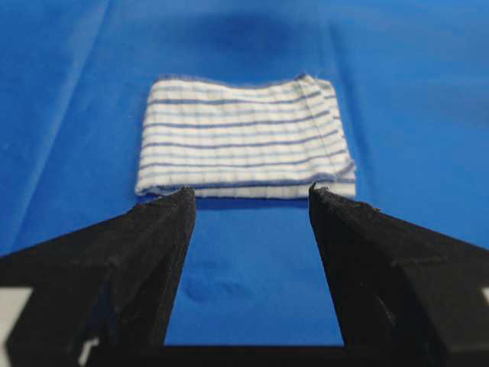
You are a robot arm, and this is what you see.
I'm about to grab the towel at column 244, row 138. How wide is it?
A: 54 cm
B: 38 cm
C: 26 cm
D: 18 cm
D
How much distance separates the camera from the towel at column 244, row 138?
A: 45 cm
B: 29 cm
A
